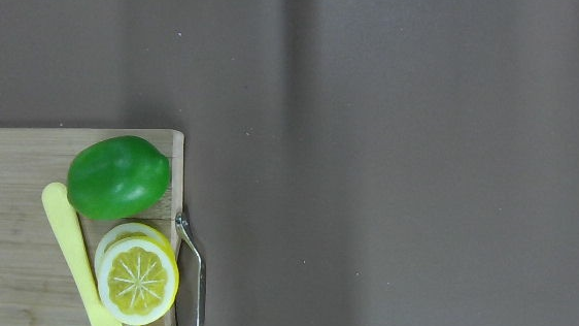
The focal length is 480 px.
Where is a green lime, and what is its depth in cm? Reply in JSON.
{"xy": [118, 177], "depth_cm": 29.8}
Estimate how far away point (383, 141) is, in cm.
33.7
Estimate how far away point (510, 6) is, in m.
0.326
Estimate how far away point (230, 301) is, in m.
0.352
